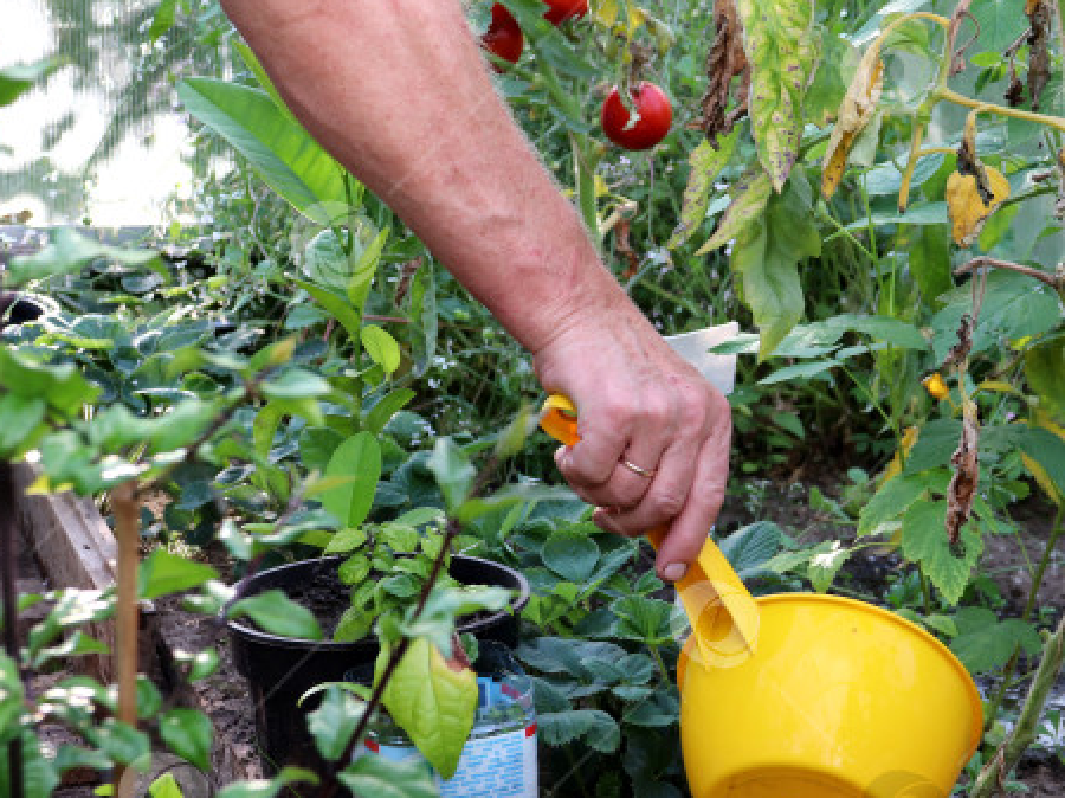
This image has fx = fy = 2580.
(1) depth from camera for the yellow plastic scoop at pixel x=812, y=721
[a] 5.9 meters
[b] 0.6 meters
[c] 1.3 meters
[d] 2.8 meters
Solution: c
(2) Give the depth of the spot at pixel x=375, y=555 relative to the camera.
[a] 1.4 meters
[b] 2.0 meters
[c] 0.7 meters
[d] 1.0 meters
Solution: a
(3) Need the farther of the spot at pixel x=611, y=574 and the spot at pixel x=895, y=739 from the camera.
[a] the spot at pixel x=611, y=574
[b] the spot at pixel x=895, y=739
Solution: a
(4) What's the distance between the black plastic pot at pixel x=332, y=664 and the spot at pixel x=611, y=574?
[a] 0.2 meters
[b] 0.3 meters
Solution: a
(5) How far from the camera would you say the black plastic pot at pixel x=332, y=664 is?
[a] 1.4 meters
[b] 0.8 meters
Solution: a
(6) Is the spot at pixel x=730, y=683 less than 0.9 meters out from the lens?
[a] Yes
[b] No
Solution: b
(7) What's the 3D distance the spot at pixel x=375, y=555 to the yellow plastic scoop at pixel x=812, y=721?
[a] 0.3 meters
[b] 0.2 meters
Solution: a
